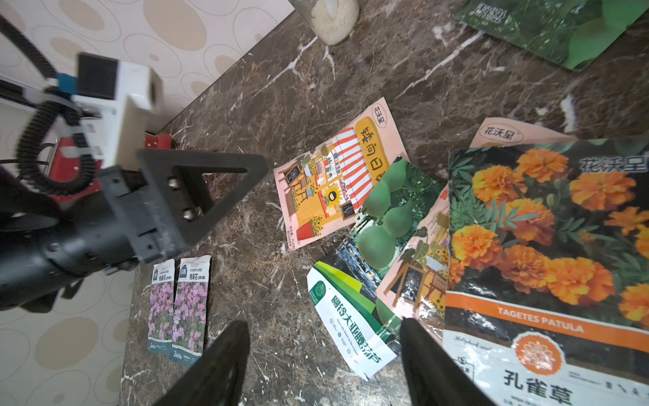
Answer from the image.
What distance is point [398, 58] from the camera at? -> 25.0 centimetres
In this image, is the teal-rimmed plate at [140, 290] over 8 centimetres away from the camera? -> There isn't a teal-rimmed plate in this view.
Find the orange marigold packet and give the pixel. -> [545, 246]
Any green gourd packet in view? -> Yes
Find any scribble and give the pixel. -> I can't tell, because I don't see any scribble.
